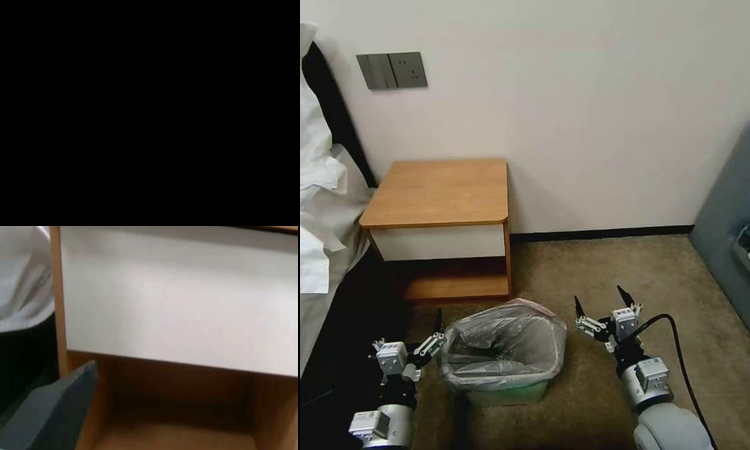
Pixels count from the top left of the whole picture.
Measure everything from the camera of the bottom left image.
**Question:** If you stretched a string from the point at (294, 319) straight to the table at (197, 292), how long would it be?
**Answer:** 13.6cm

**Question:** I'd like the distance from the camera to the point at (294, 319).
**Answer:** 32.2cm

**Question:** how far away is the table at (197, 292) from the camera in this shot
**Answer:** 33.3cm

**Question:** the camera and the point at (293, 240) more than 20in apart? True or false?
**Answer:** false

